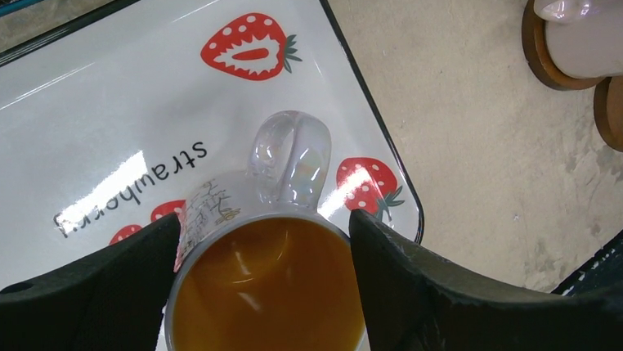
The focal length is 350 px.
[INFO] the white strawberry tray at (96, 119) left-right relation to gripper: Left.
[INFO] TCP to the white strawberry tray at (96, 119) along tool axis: 8.8 cm.
